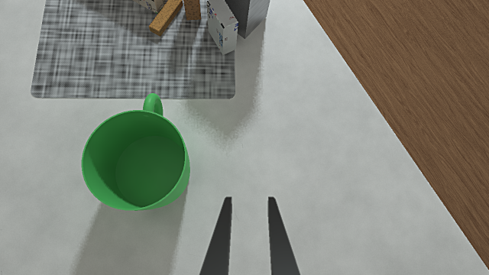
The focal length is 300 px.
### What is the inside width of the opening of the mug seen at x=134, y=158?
8.6 centimeters.

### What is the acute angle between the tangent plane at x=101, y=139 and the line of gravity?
2°.

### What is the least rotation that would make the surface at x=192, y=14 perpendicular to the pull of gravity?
90°.

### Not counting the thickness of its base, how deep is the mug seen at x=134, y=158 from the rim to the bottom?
7.2 centimeters.

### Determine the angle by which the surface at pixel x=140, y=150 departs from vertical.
90°.

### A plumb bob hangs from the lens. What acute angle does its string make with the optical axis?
16°.

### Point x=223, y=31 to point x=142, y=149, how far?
15.8 centimeters.

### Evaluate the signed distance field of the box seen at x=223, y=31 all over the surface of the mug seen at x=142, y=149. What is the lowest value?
10.1 centimeters.

